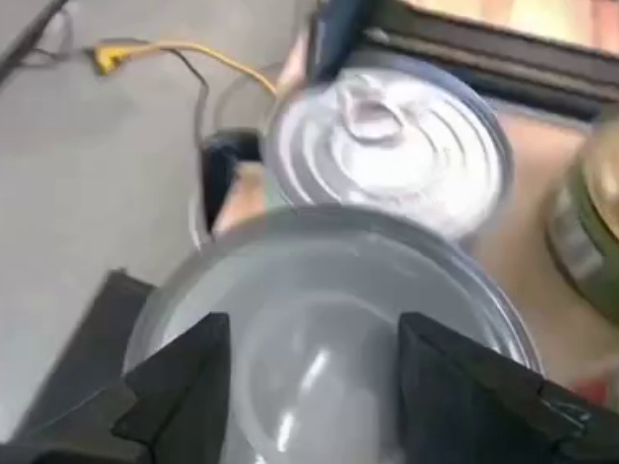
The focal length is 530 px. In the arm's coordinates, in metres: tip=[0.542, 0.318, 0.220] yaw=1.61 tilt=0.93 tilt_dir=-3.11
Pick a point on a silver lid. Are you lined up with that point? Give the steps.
Silver lid: at (337, 296)
Where the gripper would land if it went straight down: (316, 334)
Gap right in the picture ≈ 0.004 m
Gap up in the picture ≈ 0.008 m
Picture right, in the arm's axes = (cos(yaw), sin(yaw)) = (cos(1.61), sin(1.61)) = (-0.039, 0.999)
Picture up, in the arm's axes = (-sin(yaw), cos(yaw)) = (-0.999, -0.039)
Move = gap right × picture right + gap up × picture up = 0.004 × (-0.039, 0.999) + 0.008 × (-0.999, -0.039) = (-0.008, 0.004) m
Goal = tip + move = (0.542, 0.318) + (-0.008, 0.004) = (0.534, 0.322) m
Distance to move = √((-0.008)² + 0.004²) = 0.009 m
Lined up (within 0.02 m)? 0.009 < 0.02, so yes
